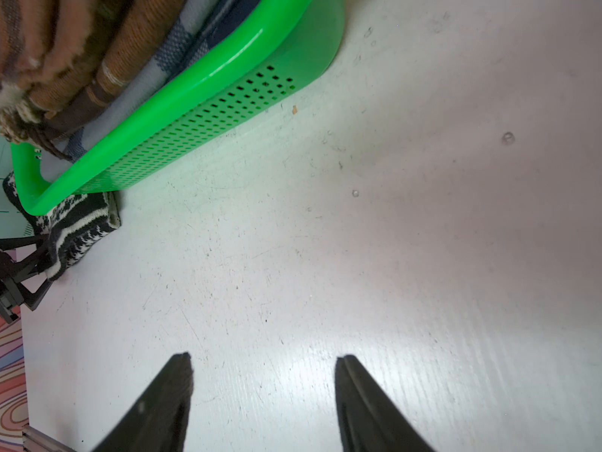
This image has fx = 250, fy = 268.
the basket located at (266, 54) in-plane gripper correction: 0.2 centimetres to the left; 10.0 centimetres up
depth of the basket: 10.4 centimetres
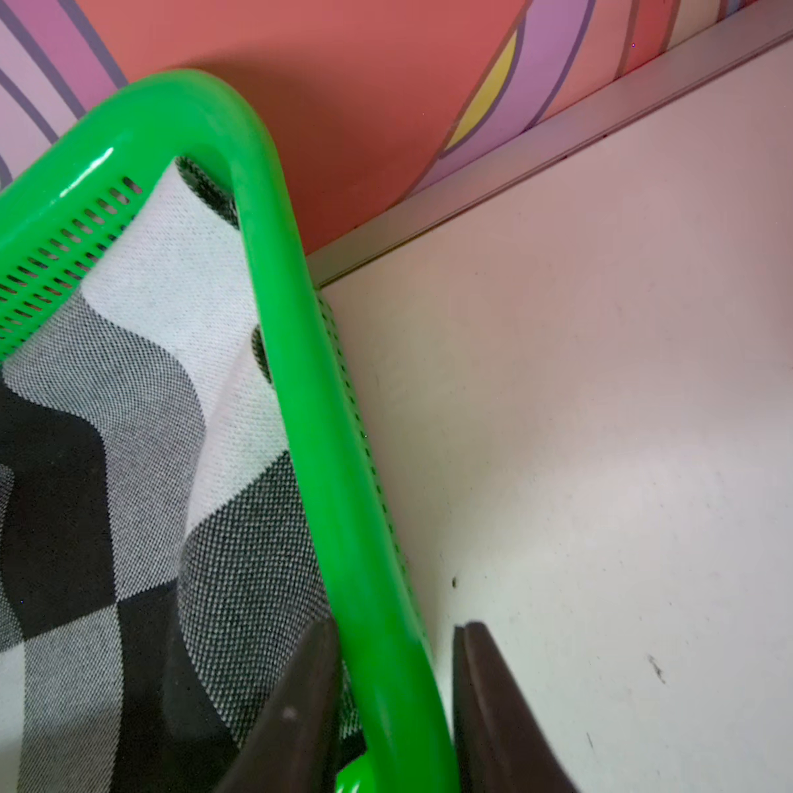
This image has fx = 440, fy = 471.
depth of the houndstooth cloth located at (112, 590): 20.4 centimetres
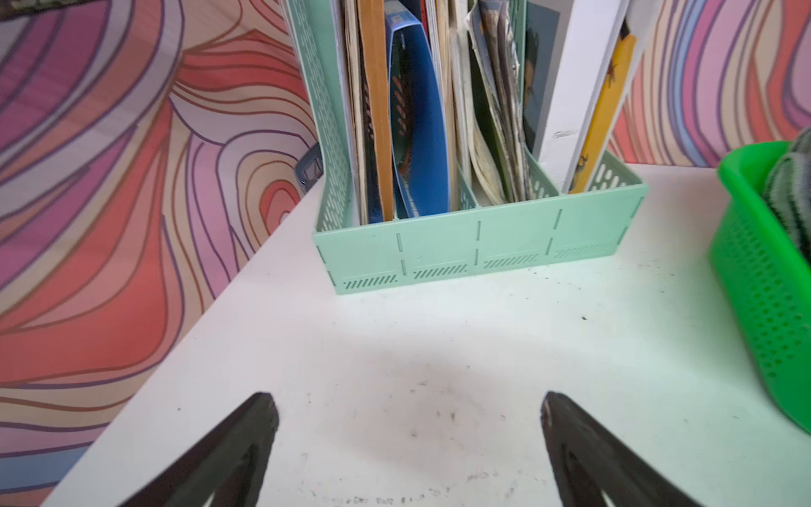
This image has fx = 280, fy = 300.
depth of the basket located at (547, 229): 29.0 centimetres
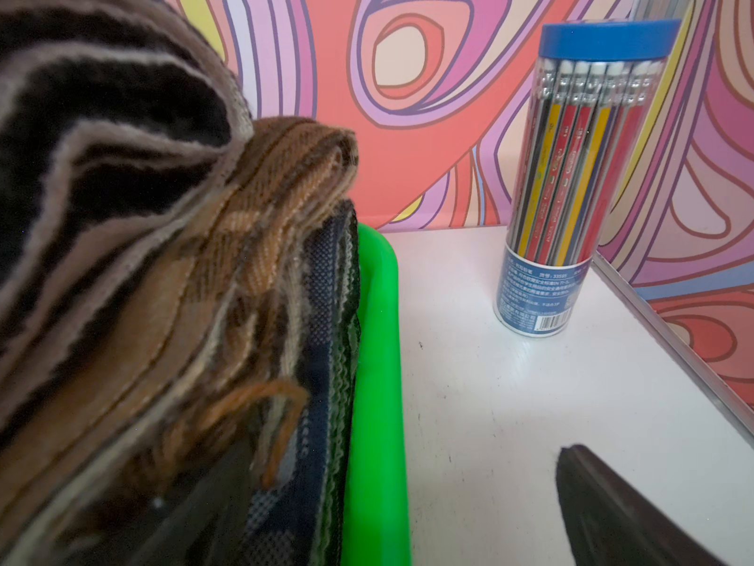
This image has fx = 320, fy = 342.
depth of the blue lid: 16.0 centimetres
